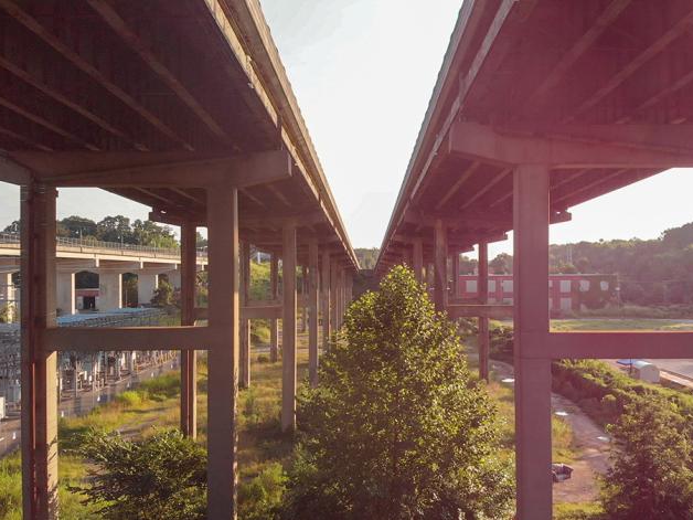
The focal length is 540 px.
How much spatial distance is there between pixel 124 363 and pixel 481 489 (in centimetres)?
3351

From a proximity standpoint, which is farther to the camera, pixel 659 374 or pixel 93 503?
pixel 659 374

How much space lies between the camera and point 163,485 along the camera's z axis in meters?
12.1

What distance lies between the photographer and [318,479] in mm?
11464

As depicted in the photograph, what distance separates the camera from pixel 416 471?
10715mm

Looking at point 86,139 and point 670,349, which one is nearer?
point 670,349

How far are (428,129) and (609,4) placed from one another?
8.79 metres

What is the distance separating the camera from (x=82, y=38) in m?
8.17

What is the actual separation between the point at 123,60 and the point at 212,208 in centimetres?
492

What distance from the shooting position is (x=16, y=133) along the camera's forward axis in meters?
12.1

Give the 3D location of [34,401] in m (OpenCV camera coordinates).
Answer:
(-7.36, 3.36, 13.46)

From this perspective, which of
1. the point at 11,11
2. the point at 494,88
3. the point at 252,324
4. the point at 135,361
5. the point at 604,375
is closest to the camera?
the point at 11,11

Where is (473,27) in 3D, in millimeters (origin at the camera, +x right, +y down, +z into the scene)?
(2053, -3740, 8506)

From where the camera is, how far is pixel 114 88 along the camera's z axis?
9.02 metres

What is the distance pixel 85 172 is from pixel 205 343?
5.13m

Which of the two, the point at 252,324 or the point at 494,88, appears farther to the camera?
the point at 252,324

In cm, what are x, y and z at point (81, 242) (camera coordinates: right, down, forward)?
(-2580, -172, 5505)

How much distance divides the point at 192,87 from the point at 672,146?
31.5ft

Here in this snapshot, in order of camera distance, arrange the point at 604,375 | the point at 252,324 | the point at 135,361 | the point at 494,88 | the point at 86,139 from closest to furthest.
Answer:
the point at 494,88, the point at 86,139, the point at 604,375, the point at 135,361, the point at 252,324

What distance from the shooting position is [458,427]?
10922mm

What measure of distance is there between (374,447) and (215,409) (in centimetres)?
417

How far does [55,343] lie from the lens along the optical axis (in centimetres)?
1347

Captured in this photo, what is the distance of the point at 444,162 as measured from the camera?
1584 cm
